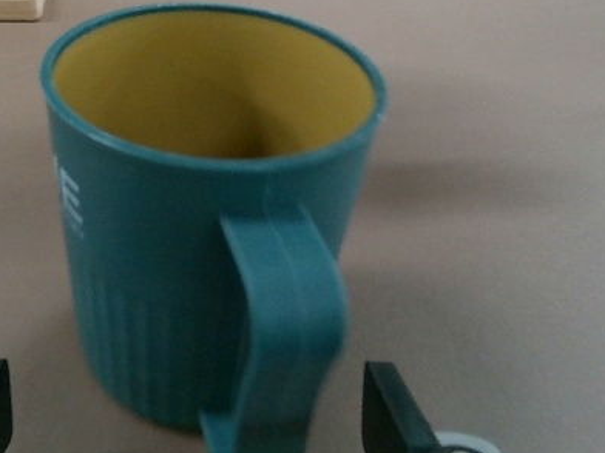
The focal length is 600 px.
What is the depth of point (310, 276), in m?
0.115
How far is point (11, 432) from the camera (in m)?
0.151
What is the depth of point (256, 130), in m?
0.193
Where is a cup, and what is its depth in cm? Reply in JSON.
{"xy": [190, 194], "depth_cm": 11.9}
